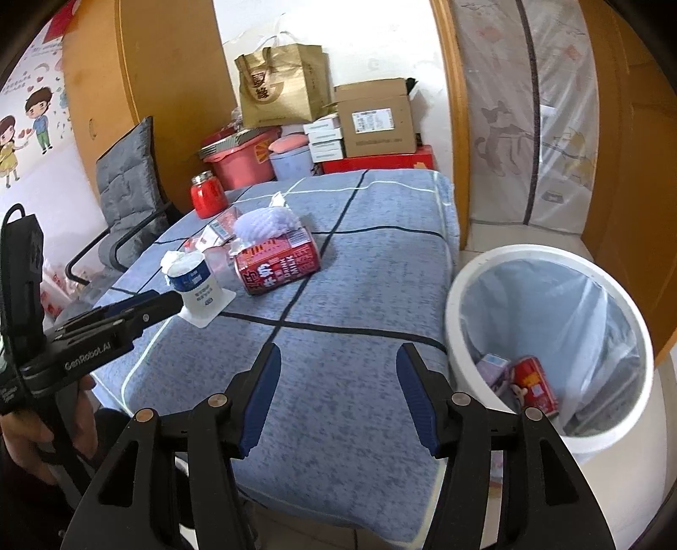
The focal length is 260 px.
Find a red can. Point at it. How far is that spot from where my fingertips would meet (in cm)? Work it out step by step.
Where the fingertips would meet: at (338, 356), depth ≈ 12.9 cm
Red can: at (280, 260), depth ≈ 25.4 cm
Forward = object depth − fingertip depth = 25.4 − 12.9 = 12.5 cm
Right of the fingertips ≈ -5.7 cm
Down from the fingertips ≈ -6.0 cm
Straight-line distance = √(forward² + right² + down²) = √(12.5² + (-5.7)² + (-6.0)²) = 15.0 cm
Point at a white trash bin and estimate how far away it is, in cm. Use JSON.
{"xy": [520, 300], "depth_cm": 26.7}
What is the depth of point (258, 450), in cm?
14.3
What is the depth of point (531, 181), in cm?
96.2
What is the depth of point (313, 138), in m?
0.81
